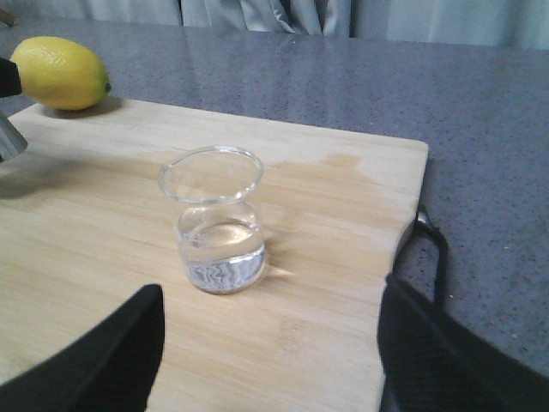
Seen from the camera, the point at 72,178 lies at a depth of 30.7 centimetres.
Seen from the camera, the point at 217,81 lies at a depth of 50.5 centimetres.
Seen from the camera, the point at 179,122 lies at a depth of 37.8 centimetres.
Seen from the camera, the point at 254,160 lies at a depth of 20.2 centimetres.
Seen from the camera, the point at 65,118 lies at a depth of 39.3 centimetres.
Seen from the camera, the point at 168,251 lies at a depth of 23.9 centimetres.
